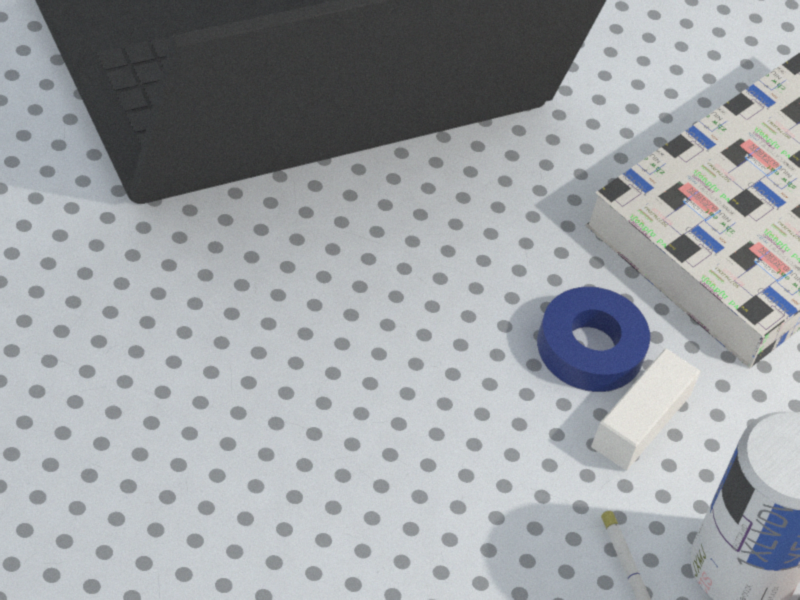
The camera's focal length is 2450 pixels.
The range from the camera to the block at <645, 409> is 1.49 m.
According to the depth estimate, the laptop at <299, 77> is 1.49 m from the camera.
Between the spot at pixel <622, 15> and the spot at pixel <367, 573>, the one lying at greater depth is the spot at pixel <622, 15>.
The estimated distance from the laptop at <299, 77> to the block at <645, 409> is 0.29 m.
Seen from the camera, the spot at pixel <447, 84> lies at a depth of 1.58 m.
